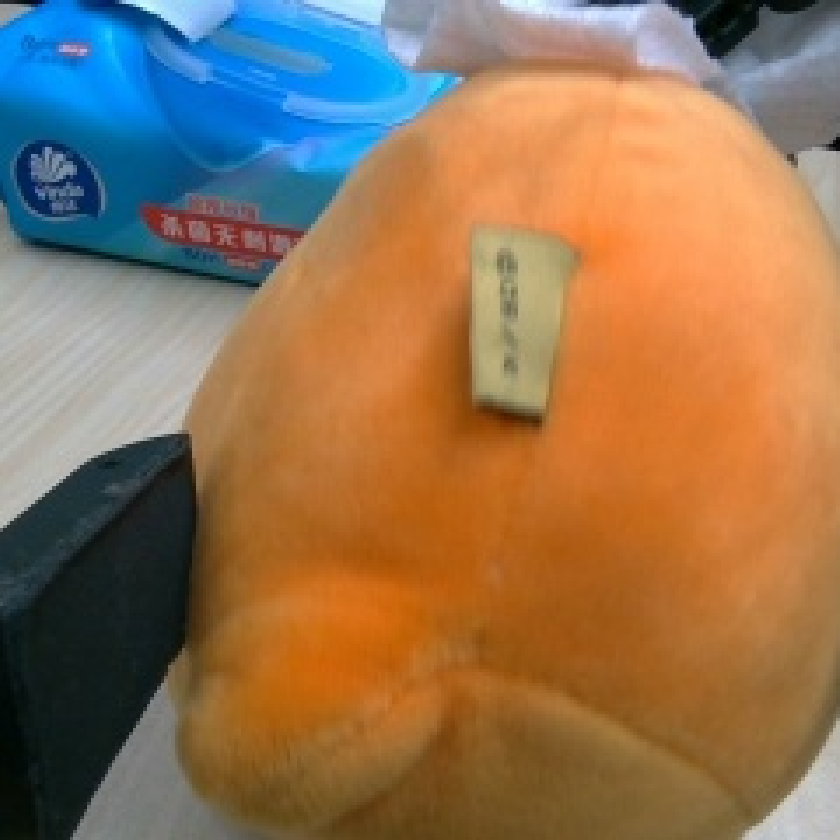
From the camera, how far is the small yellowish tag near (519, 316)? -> 75mm
